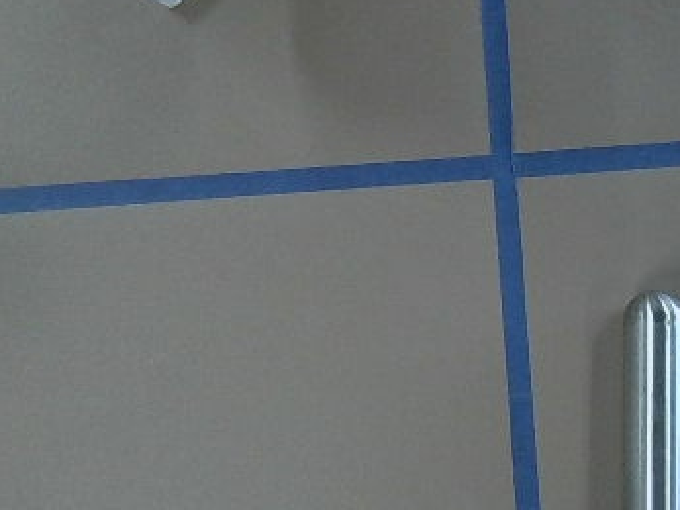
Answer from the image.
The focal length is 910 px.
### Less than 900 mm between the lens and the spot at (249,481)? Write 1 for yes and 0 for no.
1

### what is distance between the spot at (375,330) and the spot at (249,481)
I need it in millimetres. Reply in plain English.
Approximately 79 mm.

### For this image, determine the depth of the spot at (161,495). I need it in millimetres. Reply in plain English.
The depth is 372 mm.

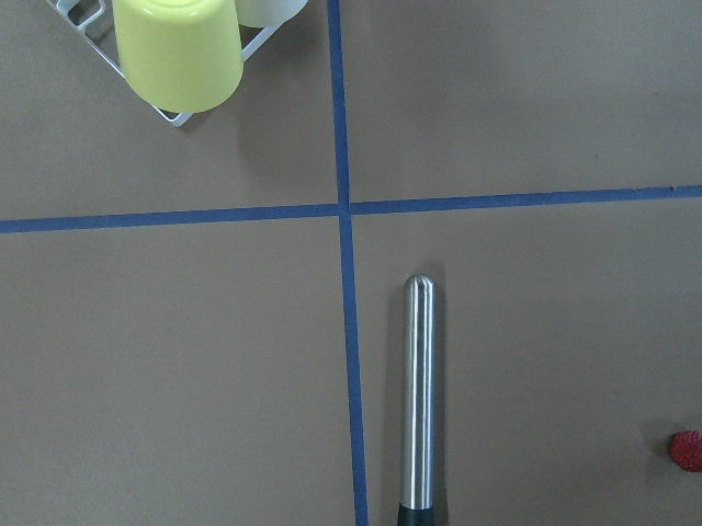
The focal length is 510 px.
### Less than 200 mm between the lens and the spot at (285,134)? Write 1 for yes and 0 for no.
0

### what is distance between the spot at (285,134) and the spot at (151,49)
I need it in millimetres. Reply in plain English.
Approximately 142 mm.

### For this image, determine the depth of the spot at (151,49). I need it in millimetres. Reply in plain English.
The depth is 273 mm.

